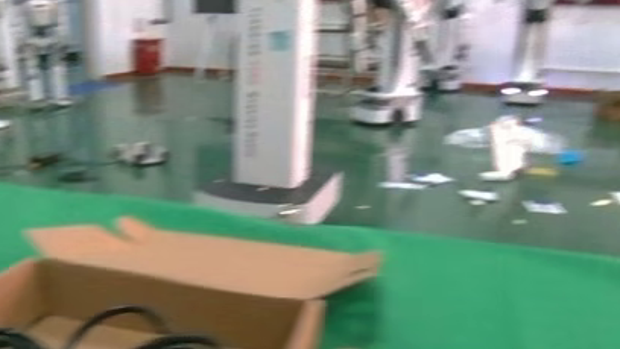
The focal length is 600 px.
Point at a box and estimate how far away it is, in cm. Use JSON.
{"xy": [246, 295], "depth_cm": 45.9}
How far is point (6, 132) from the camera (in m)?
5.01
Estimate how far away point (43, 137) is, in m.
4.90
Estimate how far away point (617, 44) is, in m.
5.94
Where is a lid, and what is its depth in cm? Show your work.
Position in the image: (213, 261)
Opposite edges: (27, 233), (363, 280)
Apparent size = √((363 − 27)² + (280 − 233)²) = 339 px
Real size ≈ 30.8 cm
Distance from the camera = focal length × real size ÷ apparent size = 600 × 30.8 ÷ 339 = 54.5 cm
